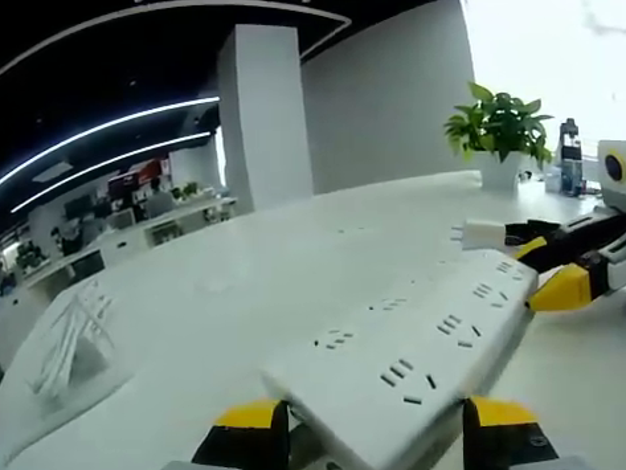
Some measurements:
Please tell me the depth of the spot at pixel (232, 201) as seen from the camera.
2.74 m
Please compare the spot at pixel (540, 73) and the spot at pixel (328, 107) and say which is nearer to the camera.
the spot at pixel (540, 73)
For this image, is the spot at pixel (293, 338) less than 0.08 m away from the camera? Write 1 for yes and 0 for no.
0
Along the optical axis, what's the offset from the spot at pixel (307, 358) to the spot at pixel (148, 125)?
4.07 m
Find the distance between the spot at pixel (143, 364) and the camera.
0.20 m
